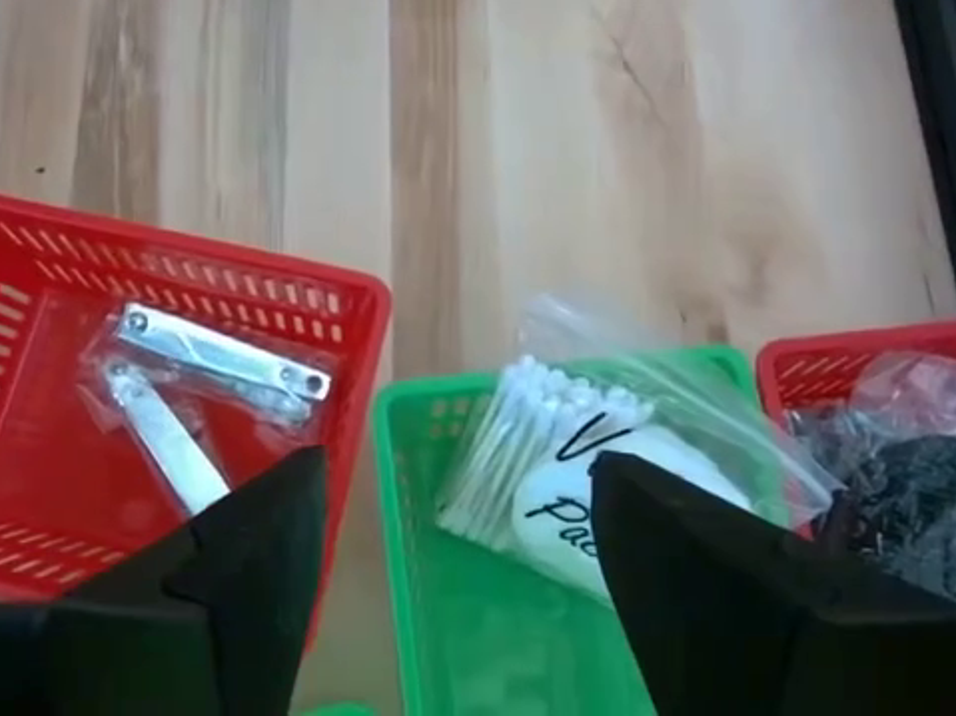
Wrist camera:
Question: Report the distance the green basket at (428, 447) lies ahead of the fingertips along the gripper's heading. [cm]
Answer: 9.6 centimetres.

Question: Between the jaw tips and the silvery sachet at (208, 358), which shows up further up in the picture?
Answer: The silvery sachet at (208, 358).

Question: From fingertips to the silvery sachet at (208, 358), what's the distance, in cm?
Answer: 15.3 centimetres.

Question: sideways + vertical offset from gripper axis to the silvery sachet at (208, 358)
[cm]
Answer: Left 8.1 centimetres, down 2.7 centimetres.

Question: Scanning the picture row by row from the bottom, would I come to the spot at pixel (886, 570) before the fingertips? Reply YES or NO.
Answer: YES.

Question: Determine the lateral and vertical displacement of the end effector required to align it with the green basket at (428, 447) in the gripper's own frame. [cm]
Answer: Left 0.1 centimetres, down 4.7 centimetres.

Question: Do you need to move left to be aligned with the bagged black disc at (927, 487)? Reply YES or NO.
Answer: NO.

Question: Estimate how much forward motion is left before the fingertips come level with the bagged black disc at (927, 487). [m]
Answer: 0.076 metres.

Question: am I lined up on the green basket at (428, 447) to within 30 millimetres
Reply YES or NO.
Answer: NO.

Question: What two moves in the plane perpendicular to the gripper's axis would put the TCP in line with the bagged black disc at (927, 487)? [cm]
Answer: Right 15.3 centimetres, down 5.0 centimetres.

